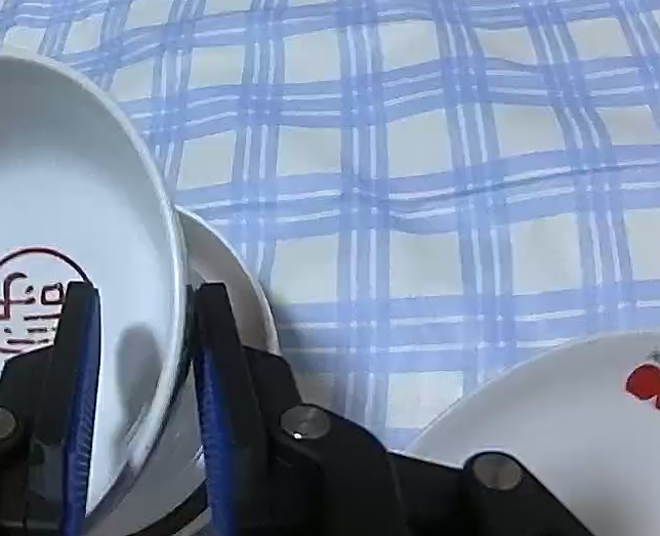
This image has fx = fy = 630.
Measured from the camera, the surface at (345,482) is 7.5 cm away.
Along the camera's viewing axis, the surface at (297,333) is 24.3 cm out.
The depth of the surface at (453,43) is 27.6 cm.
